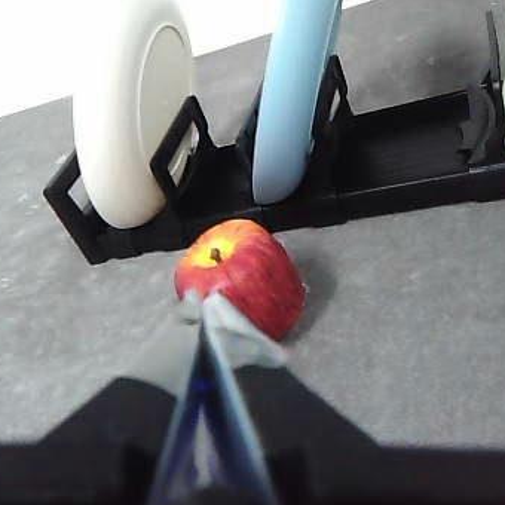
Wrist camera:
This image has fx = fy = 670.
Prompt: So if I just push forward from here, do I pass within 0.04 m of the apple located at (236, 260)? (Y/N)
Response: N

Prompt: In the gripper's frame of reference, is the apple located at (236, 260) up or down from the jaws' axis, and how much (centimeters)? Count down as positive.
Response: 10.0

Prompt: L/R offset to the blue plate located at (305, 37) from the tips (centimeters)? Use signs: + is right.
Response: 5.7

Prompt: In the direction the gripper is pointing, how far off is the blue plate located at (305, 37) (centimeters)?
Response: 26.0

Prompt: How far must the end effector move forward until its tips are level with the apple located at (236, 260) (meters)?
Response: 0.214

